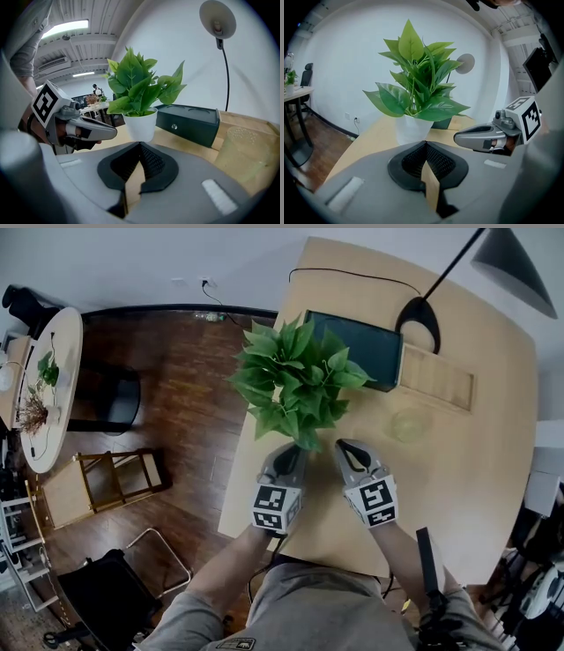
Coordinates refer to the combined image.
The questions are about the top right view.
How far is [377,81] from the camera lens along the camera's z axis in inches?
22.13

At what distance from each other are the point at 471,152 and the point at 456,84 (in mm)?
848

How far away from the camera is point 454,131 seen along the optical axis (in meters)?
0.31

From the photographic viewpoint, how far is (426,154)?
10.1 centimetres

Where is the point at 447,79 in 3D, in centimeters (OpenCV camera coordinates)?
(20.1, -27.4, 53.3)

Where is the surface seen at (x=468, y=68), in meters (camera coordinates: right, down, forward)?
(0.309, -0.304, 0.367)

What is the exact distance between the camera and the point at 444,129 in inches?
12.39

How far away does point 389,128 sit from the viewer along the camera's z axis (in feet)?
0.69

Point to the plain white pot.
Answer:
[412,129]

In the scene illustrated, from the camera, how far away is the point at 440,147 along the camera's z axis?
88mm

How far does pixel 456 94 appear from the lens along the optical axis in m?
0.77

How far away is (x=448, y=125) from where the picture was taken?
316 mm
